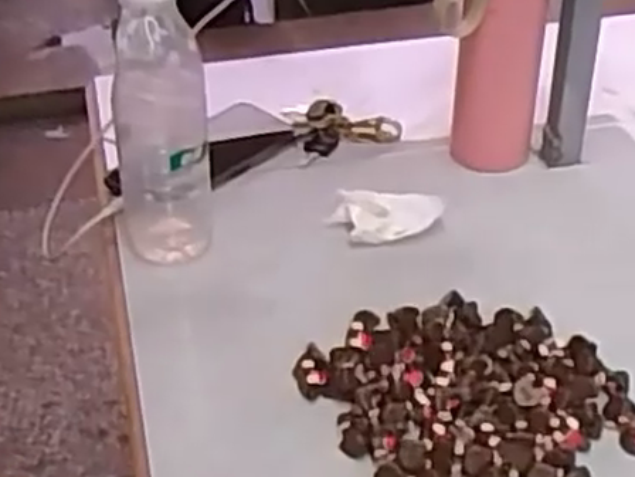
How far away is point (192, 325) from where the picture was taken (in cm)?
70.0

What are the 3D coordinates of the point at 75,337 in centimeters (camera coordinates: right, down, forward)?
(-42.5, 17.3, 177.2)

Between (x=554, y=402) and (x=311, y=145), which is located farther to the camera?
(x=311, y=145)

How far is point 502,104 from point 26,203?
4.919 ft

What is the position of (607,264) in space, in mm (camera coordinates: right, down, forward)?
(213, 19, 736)

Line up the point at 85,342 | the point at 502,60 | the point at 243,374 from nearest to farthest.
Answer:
the point at 243,374 → the point at 502,60 → the point at 85,342

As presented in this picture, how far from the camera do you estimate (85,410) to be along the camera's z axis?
1.626m

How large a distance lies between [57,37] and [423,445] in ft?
7.669

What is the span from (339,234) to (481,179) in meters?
0.151

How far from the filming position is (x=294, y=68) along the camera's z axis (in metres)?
0.991

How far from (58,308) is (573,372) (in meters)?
1.341

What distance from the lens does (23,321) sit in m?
1.808

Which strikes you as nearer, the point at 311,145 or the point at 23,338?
the point at 311,145

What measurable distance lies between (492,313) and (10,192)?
1.644 meters

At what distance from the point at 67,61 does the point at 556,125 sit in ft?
6.631

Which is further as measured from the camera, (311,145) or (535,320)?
(311,145)

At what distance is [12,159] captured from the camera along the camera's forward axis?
2.220m

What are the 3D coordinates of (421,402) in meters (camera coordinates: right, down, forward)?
(0.065, 0.101, 0.621)

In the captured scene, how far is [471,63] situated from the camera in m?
0.803

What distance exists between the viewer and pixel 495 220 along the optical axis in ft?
2.629

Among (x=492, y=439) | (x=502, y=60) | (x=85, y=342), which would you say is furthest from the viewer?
(x=85, y=342)

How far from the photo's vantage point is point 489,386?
633 mm

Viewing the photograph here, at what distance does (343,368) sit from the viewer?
647mm
